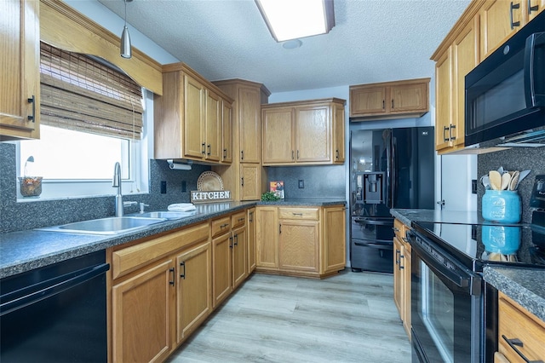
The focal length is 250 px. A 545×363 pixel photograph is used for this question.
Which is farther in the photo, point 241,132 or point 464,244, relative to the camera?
point 241,132

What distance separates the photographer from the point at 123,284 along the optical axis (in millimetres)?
1231

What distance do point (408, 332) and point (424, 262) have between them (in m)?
0.87

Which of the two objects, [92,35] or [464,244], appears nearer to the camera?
[464,244]

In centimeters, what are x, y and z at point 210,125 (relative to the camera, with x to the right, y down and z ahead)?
(-65, -59, 269)

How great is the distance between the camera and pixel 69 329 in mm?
1000

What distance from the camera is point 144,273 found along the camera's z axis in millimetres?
1357

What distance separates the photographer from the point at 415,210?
203cm

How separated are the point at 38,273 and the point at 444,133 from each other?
235cm

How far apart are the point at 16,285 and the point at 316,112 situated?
3021 mm

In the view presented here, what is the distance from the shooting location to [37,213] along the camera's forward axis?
1.36 metres

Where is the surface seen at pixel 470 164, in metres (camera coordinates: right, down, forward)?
(1.82, -0.15, 2.32)

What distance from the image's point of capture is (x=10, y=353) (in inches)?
31.8

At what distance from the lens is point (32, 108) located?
1041 millimetres

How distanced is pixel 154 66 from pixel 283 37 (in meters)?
1.11

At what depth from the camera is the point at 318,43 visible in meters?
2.37

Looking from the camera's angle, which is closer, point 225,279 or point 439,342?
point 439,342

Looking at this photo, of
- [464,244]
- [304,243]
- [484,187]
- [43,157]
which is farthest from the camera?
[304,243]

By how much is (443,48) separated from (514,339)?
1.91 meters

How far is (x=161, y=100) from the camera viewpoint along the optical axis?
2.26 metres

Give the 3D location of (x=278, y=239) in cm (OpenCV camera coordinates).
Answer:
(8, 68, 301)

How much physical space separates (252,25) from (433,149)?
2354mm

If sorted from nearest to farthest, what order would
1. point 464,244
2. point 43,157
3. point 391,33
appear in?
point 464,244 → point 43,157 → point 391,33
